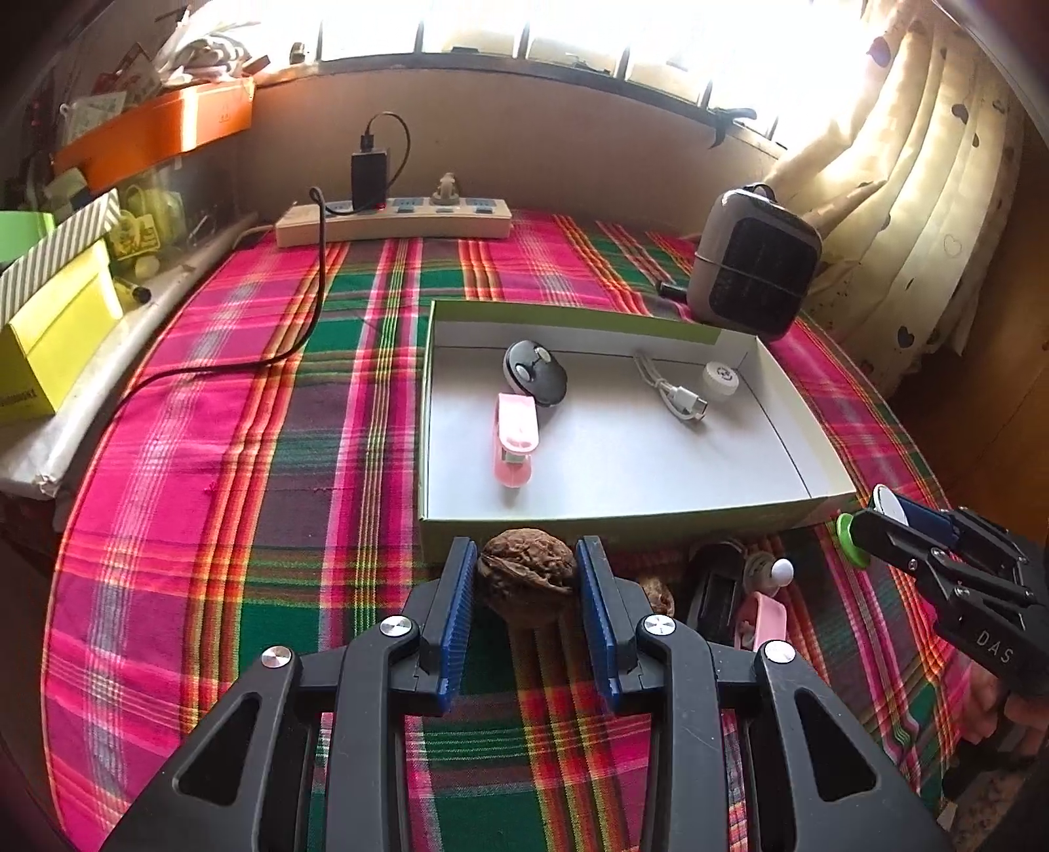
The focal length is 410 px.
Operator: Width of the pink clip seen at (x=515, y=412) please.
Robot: 0.8 inches
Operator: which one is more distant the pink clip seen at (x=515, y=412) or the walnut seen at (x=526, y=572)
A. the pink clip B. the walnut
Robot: A. the pink clip
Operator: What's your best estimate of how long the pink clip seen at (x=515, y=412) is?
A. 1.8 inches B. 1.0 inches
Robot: A. 1.8 inches
